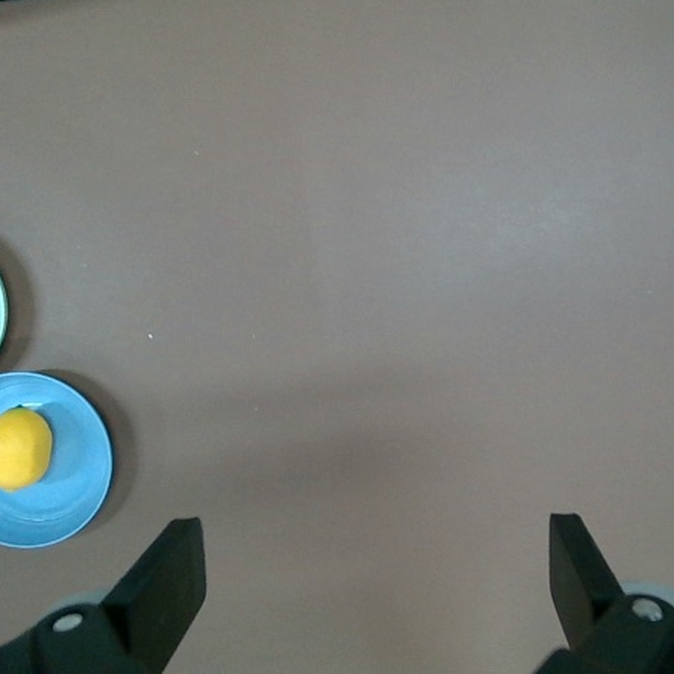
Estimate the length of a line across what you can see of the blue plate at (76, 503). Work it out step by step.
Real size: about 19.8 cm
Edges: (23, 373), (23, 547)
Size in pixels = 547 - 373 = 174 px
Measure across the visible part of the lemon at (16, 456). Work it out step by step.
Real size: about 8.7 cm
Edges: (16, 408), (16, 489)
Size in pixels = 489 - 408 = 81 px
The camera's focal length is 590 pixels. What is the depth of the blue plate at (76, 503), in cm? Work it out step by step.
Distance = focal length * real size / size in pixels = 590 * 19.8 / 174 = 67.1 cm
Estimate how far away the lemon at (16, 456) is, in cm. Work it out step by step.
Distance = focal length * real size / size in pixels = 590 * 8.7 / 81 = 63.4 cm
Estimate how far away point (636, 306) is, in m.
0.65
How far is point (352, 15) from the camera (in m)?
0.63
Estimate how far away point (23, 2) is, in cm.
63.7
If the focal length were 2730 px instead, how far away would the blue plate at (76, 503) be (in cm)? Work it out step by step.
Distance = focal length * real size / size in pixels = 2730 * 19.8 / 174 = 310.7 cm
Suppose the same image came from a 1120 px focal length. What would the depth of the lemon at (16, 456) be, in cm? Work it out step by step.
Distance = focal length * real size / size in pixels = 1120 * 8.7 / 81 = 120.3 cm
